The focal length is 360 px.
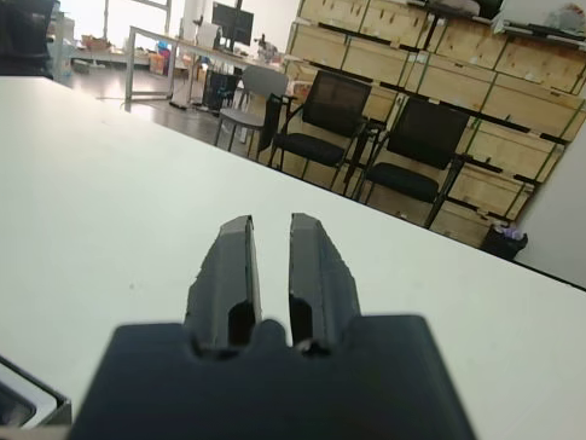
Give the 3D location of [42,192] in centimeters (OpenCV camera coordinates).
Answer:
(-27.8, -3.0, 38.9)

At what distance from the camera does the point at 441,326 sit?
14.49 inches

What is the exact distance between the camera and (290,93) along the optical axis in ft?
9.151

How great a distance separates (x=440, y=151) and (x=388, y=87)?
720 mm

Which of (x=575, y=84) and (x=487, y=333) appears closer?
(x=487, y=333)

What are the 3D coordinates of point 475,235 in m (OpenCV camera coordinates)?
(1.256, 0.107, 2.526)

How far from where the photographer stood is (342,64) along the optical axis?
9.676 ft

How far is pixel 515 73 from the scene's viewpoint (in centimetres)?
242.7

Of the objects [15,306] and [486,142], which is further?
[486,142]

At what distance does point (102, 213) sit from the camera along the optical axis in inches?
15.26

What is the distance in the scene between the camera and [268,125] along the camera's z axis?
8.154 ft

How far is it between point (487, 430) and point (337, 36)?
3117 millimetres

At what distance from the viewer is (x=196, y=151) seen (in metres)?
0.665

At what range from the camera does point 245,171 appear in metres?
0.637

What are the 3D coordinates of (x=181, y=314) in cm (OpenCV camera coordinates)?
(-9.0, 7.7, 28.2)

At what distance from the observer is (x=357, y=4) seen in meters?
2.819

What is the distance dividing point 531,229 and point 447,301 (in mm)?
2353

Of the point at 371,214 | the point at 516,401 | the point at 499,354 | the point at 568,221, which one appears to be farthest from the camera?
the point at 568,221

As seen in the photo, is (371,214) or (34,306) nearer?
(34,306)

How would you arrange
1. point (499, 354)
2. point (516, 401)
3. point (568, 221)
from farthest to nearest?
point (568, 221) → point (499, 354) → point (516, 401)

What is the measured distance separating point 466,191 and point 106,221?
2.544m

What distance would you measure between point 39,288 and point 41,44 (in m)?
2.577

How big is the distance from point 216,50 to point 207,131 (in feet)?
2.708
